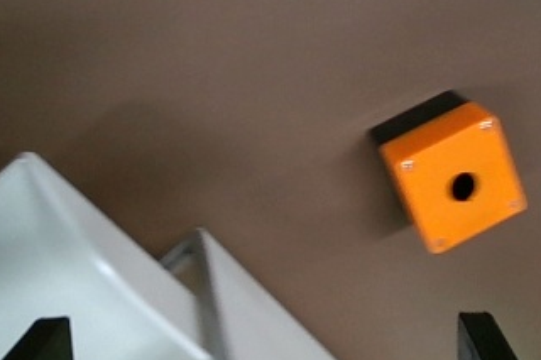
Depth of the orange box at (445,152) from the viewer in centimeters? Roughly is fine.
43 cm.
How far left or right of the fingertips is the orange box at (445,152) in centimeters? Roughly is fine.
Right by 10 cm.
